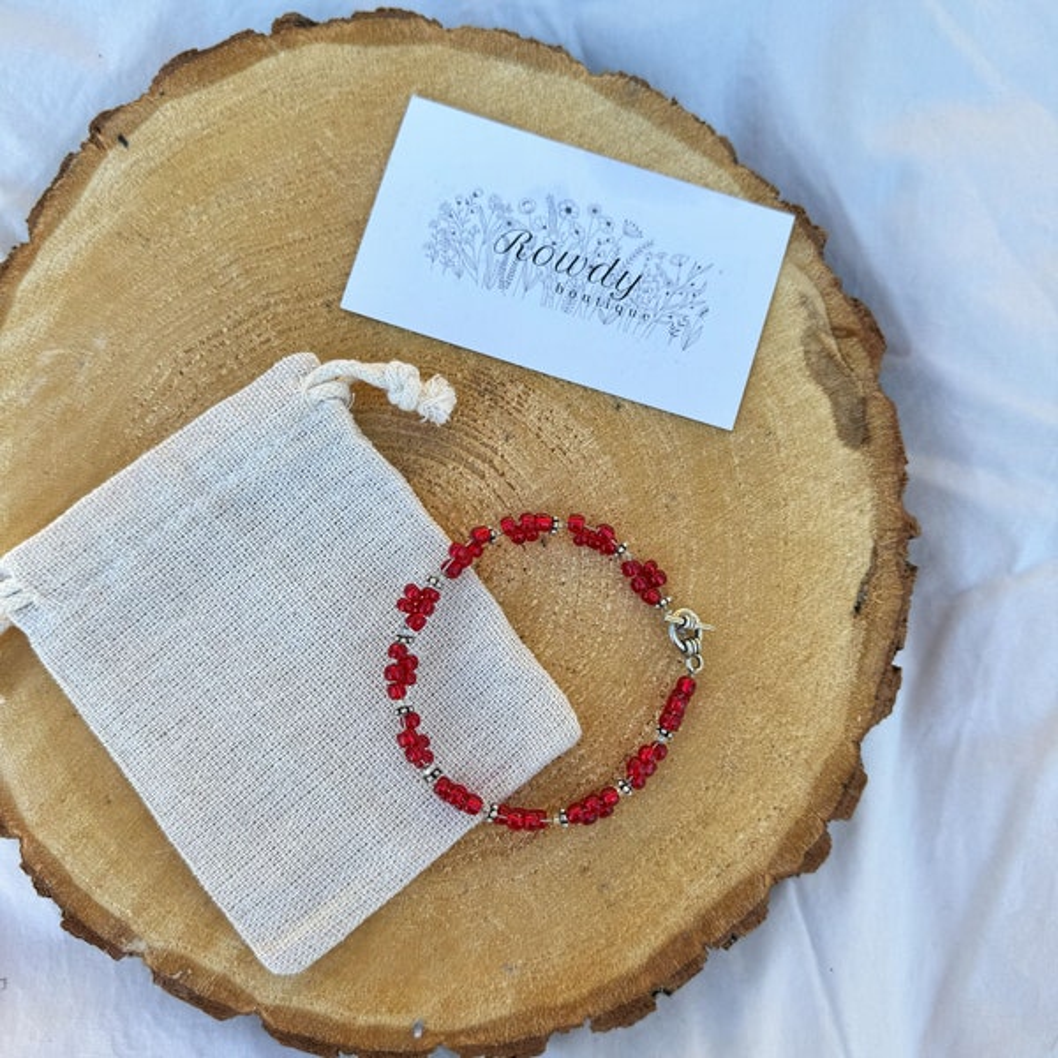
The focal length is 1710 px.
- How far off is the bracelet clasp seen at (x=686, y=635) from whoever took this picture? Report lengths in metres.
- 0.362 metres
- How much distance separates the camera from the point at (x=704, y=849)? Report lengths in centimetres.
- 36.1 centimetres
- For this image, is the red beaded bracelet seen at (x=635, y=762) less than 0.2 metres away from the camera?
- no
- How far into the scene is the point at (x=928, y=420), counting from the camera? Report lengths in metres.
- 0.411 metres
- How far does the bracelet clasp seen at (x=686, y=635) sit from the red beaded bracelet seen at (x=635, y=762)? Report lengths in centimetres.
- 2.9 centimetres
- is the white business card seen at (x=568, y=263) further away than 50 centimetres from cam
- no
